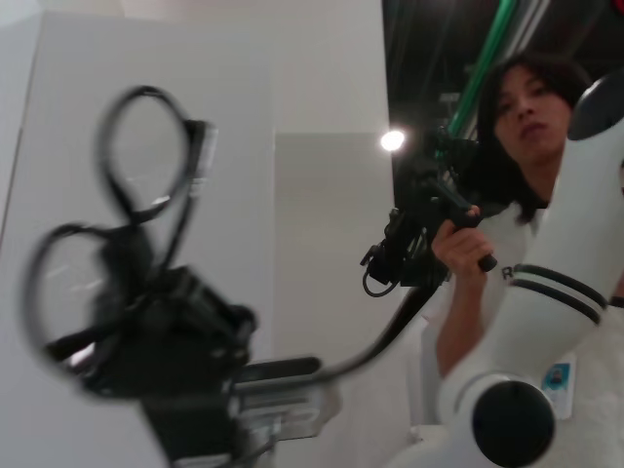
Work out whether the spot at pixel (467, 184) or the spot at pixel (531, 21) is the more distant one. the spot at pixel (531, 21)
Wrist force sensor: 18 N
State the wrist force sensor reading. 18 N
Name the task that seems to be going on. Possibly operating or demonstrating robot equipment.
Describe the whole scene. A person with dark hair and a light-coloured top stands on the right, holding a black device, partly hidden behind a white robot arm with black bands. A blurry black mechanism with looping cables is in the left foreground. Pale panels fill much of the background, with a green pipe and a bright light near the top right.
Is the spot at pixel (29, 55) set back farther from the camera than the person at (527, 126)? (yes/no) no
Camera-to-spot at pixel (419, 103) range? approx. 4935 millimetres
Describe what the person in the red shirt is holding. The shirt is white, not red, and the person is holding a black handheld device with a grip.
